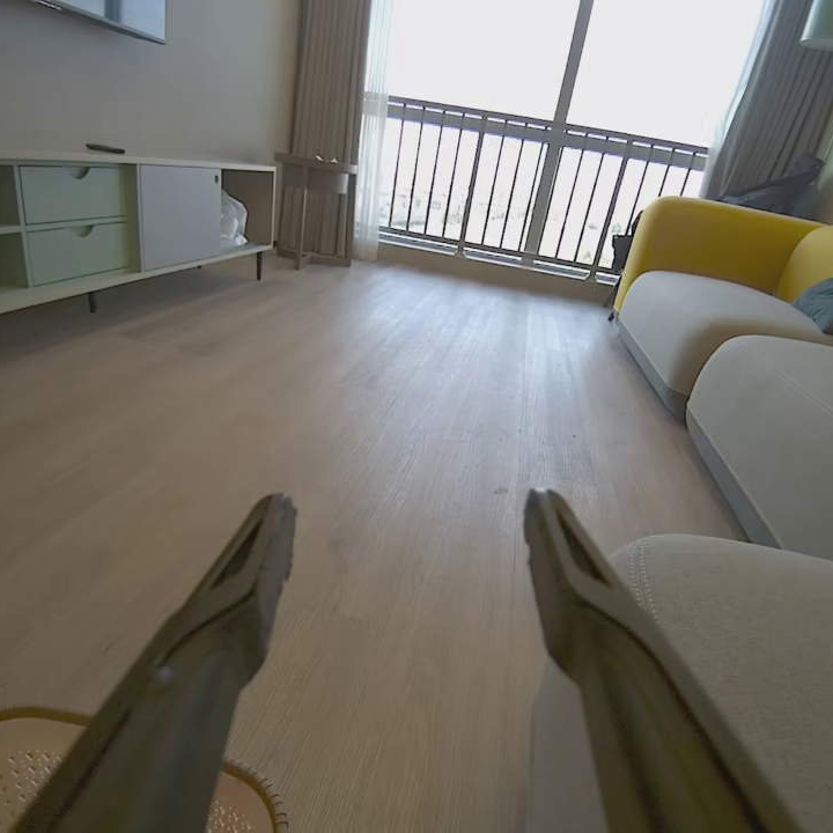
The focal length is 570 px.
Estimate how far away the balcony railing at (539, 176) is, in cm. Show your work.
Real span ≈ 83.7 cm
Edges: (526, 264), (549, 120)
Span in the image = sqrt((549 - 526)^2 + (264 - 120)^2) = 146 px
Depth = focal length * real span / span in the image = 570 * 83.7 / 146 = 326.8 cm
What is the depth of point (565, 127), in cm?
335.6
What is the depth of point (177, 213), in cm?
191.9
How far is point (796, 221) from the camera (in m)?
2.324
